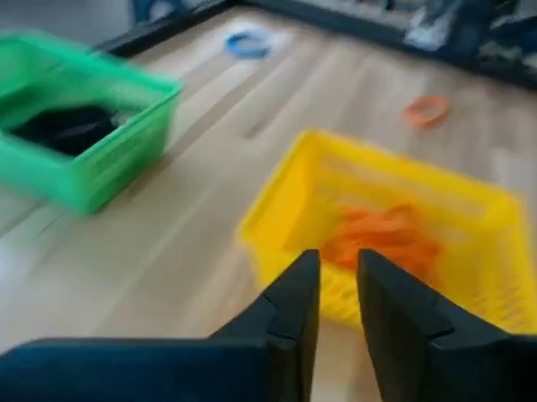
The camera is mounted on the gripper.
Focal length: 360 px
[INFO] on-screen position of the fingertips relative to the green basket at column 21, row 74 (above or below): below
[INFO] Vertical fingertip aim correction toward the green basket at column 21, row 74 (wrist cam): up
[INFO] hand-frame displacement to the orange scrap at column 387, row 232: right: 0.040 meters, then down: 0.041 meters, then forward: 0.115 meters
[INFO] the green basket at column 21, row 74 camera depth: 0.290 meters
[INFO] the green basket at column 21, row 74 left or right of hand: left
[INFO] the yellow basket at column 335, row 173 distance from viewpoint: 0.259 meters
